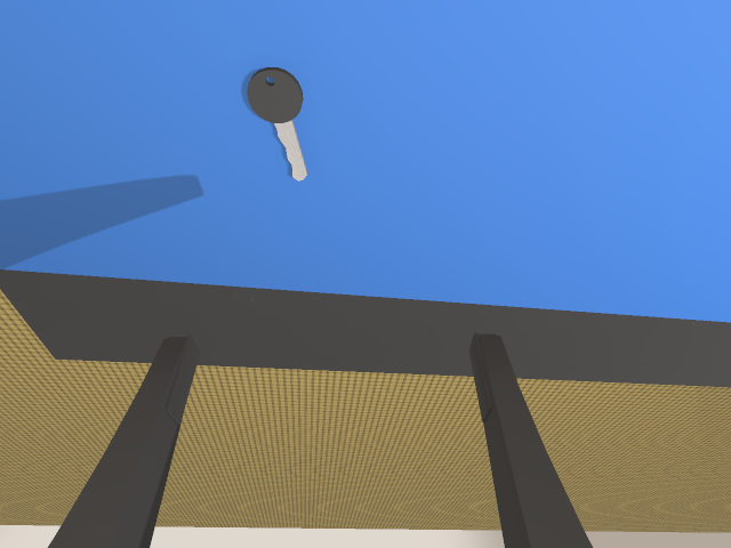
[request] The spot at pixel 114,79 or the spot at pixel 610,267, farther from camera? Answer in JSON.
[reply] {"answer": "spot at pixel 610,267"}
[request] What's the depth to the key at 280,110 in cm? Answer in JSON.
[reply] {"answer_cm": 19.7}
[request] I wonder if the spot at pixel 183,211 is further away from the camera than the spot at pixel 714,81. Answer in JSON.
[reply] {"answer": true}
